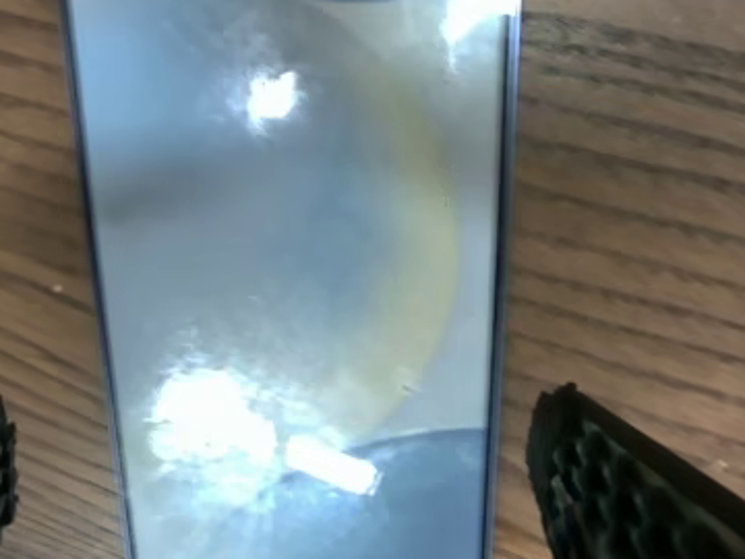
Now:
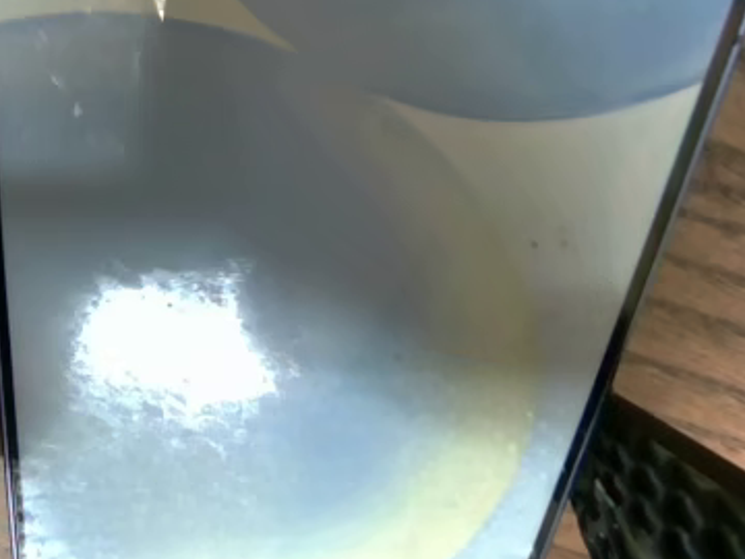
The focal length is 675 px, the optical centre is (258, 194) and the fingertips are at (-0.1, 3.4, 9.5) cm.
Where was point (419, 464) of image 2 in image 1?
[394, 285]
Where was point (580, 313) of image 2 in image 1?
[469, 133]
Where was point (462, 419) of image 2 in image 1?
[418, 229]
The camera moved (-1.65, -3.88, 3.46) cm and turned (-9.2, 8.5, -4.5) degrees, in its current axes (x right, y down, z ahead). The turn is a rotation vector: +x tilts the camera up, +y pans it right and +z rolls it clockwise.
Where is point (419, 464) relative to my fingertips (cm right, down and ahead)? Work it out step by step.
Same point in image 1: (394, 285)
Lens distortion: small
Corrected for the turn = (394, 285) rotated by (9.2, -8.5, 4.5) degrees = (288, 182)
Disparity in y = 182 - 464 = -282 px
Pixels from centre = 182 - 194 = -12 px
Depth = (focal length * move down - pixels from centre * move ahead) / disparity = (675 * (-3.88) - (-12) * 3.46) / (-282) = (-2619 - (-41.52)) / (-282) = -2577.48 / (-282) = 9.1 cm
Right of the camera = (x - centre x) * depth / focal length = (419 - 258) * 9.1 / 675 = 2.2 cm
Down from the camera = (y - centre y) * depth / focal length = (464 - 194) * 9.1 / 675 = 3.6 cm
From the fingertips = (right, down, depth) - fingertips = (2.2, 3.6, 9.1) - (-0.1, 3.4, 9.5) = (2.3, 0.2, -0.4) cm
Would the fingertips close on that exact spot? maybe
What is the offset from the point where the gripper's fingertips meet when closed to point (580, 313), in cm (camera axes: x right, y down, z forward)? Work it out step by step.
Same point in image 1: (469, 133)
Lens distortion: small
Corrected for the turn = (469, 133) rotated by (9.2, -8.5, 4.5) degrees = (375, 38)
Disparity in y = 38 - 313 = -275 px
Pixels from centre = 38 - 194 = -156 px
Depth = (focal length * move down - pixels from centre * move ahead) / disparity = (675 * (-3.88) - (-156) * 3.46) / (-275) = (-2619 - (-539.76)) / (-275) = -2079.24 / (-275) = 7.6 cm
Right of the camera = (x - centre x) * depth / focal length = (580 - 258) * 7.6 / 675 = 3.6 cm
Down from the camera = (y - centre y) * depth / focal length = (313 - 194) * 7.6 / 675 = 1.3 cm
From the fingertips = (right, down, depth) - fingertips = (3.6, 1.3, 7.6) - (-0.1, 3.4, 9.5) = (3.7, -2.1, -1.9) cm
Would the fingertips close on that exact spot? no
